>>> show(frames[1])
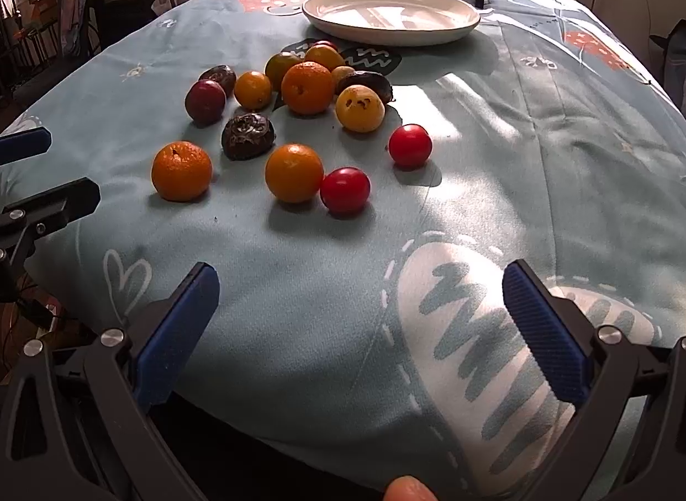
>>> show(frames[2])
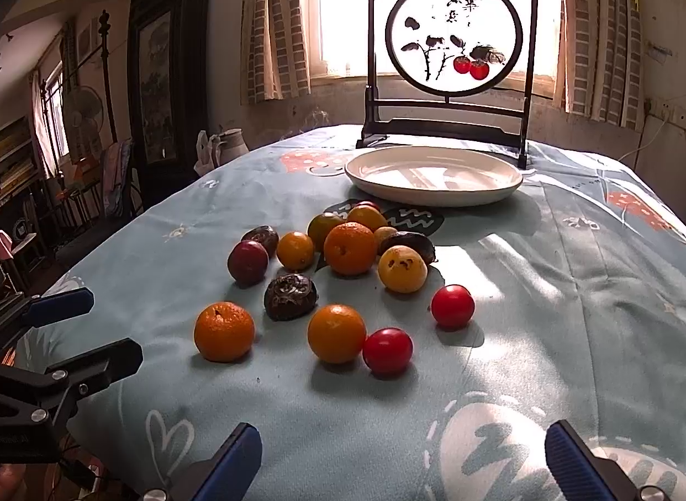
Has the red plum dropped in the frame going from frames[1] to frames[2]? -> yes
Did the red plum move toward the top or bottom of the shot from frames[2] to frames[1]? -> top
